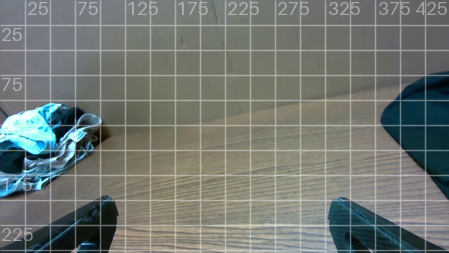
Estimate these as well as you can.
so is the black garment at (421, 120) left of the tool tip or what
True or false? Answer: false
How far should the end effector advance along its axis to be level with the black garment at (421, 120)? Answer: 11.0 inches or so.
